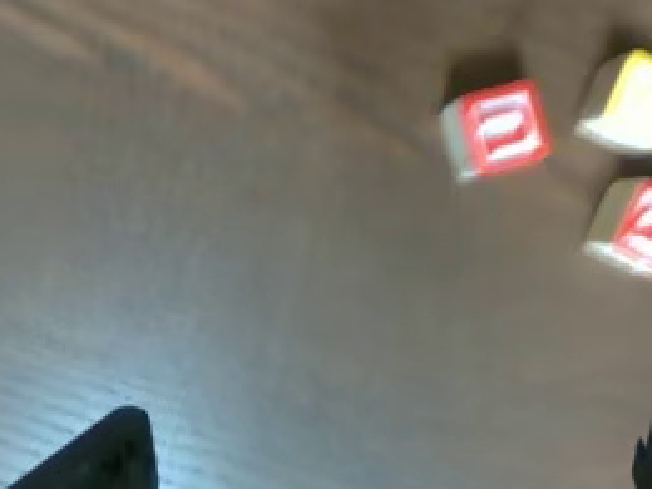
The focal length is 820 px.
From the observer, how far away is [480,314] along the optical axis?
335 mm

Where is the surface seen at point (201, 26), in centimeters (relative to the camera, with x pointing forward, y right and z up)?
(32.3, -4.9, 8.7)

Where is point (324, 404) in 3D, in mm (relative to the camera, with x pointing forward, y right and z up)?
(331, 0, -63)

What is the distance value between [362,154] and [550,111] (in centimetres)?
8.2

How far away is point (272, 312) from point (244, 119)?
7.7cm

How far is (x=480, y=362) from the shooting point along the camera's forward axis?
33.5 centimetres

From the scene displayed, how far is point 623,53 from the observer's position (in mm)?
336

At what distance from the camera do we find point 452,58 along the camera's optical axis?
33.0 centimetres

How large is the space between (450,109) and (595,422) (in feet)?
0.47

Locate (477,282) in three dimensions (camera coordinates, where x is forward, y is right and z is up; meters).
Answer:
(0.334, 0.063, -0.015)

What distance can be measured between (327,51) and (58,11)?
0.10 meters

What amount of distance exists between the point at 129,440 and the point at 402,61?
10.35 inches

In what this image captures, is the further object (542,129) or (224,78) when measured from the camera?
(224,78)

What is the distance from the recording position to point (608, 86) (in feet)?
1.02

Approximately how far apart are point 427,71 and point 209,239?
11.1cm

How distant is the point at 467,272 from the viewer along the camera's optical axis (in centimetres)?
33.4

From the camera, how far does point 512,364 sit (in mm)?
336

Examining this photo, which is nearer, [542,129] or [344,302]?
[542,129]

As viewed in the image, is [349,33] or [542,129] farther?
[349,33]

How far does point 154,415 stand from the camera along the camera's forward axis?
12.83 inches

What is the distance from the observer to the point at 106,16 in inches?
12.59
